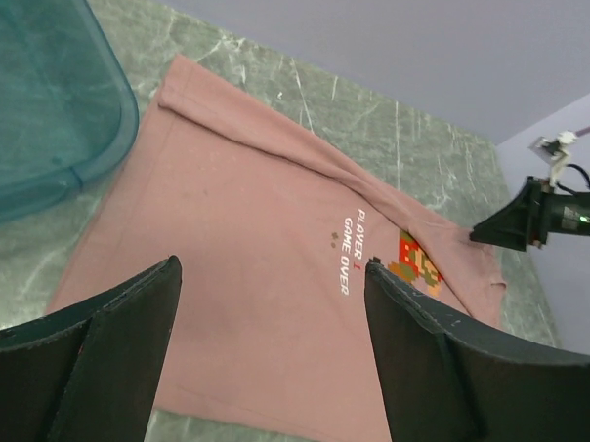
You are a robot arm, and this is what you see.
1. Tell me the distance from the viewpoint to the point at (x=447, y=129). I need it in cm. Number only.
81.9
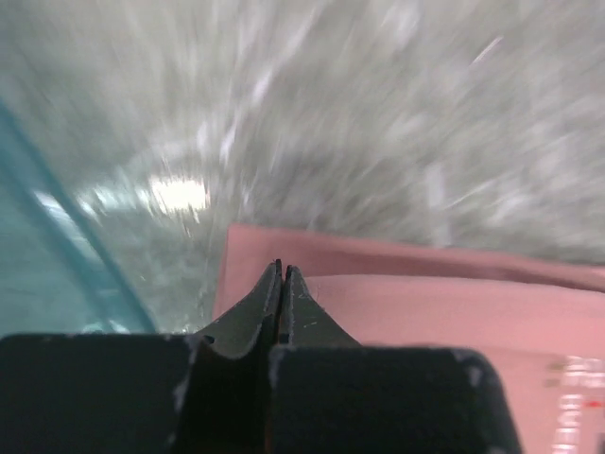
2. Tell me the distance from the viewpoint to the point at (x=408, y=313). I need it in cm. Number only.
25.5
